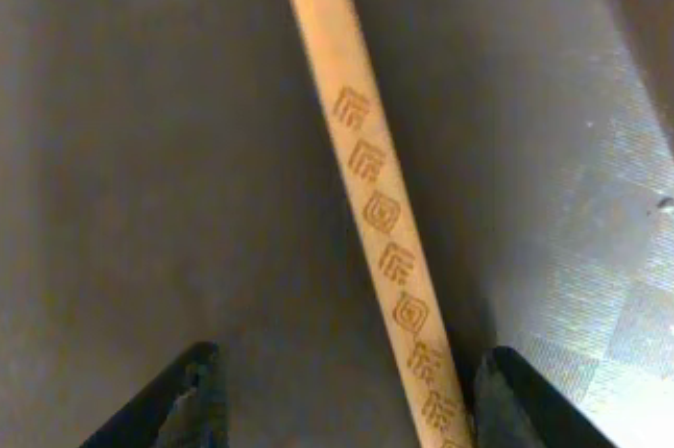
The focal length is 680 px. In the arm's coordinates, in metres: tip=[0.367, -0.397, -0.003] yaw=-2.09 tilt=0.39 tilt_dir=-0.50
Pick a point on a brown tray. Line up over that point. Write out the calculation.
Brown tray: at (660, 284)
Where the gripper would land: (344, 380)
Gap right in the picture ≈ 0.041 m
Gap up in the picture ≈ 0.017 m
Picture right, in the arm's axes = (cos(yaw), sin(yaw)) = (cos(-2.09), sin(-2.09)) = (-0.496, -0.868)
Picture up, in the arm's axes = (-sin(yaw), cos(yaw)) = (0.868, -0.496)
Move = gap right × picture right + gap up × picture up = 0.041 × (-0.496, -0.868) + 0.017 × (0.868, -0.496) = (-0.006, -0.044) m
Goal = tip + move = (0.367, -0.397) + (-0.006, -0.044) = (0.361, -0.441) m
Length of the move = √((-0.006)² + (-0.044)²) = 0.044 m
Lined up already (within 0.02 m)? 0.044 ≥ 0.02, so no
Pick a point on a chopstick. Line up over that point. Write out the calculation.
Chopstick: at (351, 140)
Where the gripper would land: (344, 380)
Gap right in the picture ≈ 0.001 m
Gap up in the picture ≈ 0.034 m
Picture right, in the arm's axes = (cos(yaw), sin(yaw)) = (cos(-2.09), sin(-2.09)) = (-0.496, -0.868)
Picture up, in the arm's axes = (-sin(yaw), cos(yaw)) = (0.868, -0.496)
Move = gap right × picture right + gap up × picture up = 0.001 × (-0.496, -0.868) + 0.034 × (0.868, -0.496) = (0.029, -0.018) m
Goal = tip + move = (0.367, -0.397) + (0.029, -0.018) = (0.396, -0.415) m
Length of the move = √(0.029² + (-0.018)²) = 0.034 m
Lined up already (within 0.02 m)? 0.034 ≥ 0.02, so no
